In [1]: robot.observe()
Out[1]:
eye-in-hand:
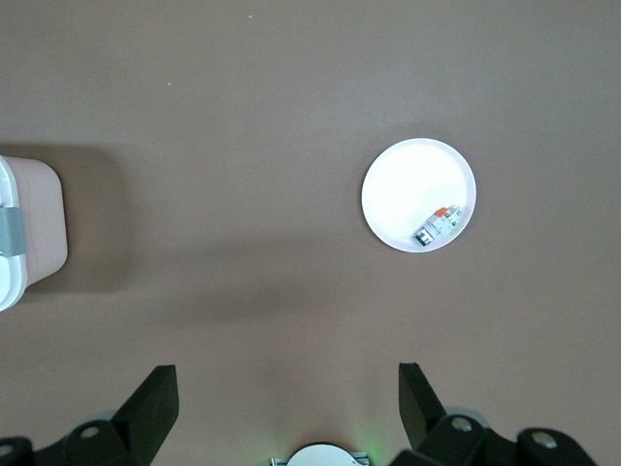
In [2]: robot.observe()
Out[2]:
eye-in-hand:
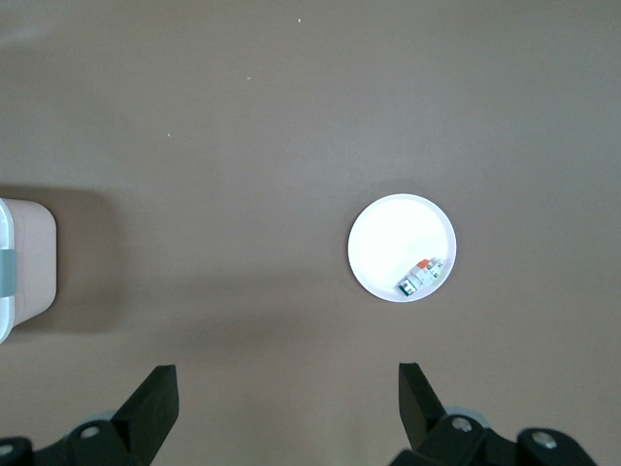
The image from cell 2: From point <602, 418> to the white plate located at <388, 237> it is 51 centimetres.
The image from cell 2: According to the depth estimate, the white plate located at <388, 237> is 65 centimetres from the camera.
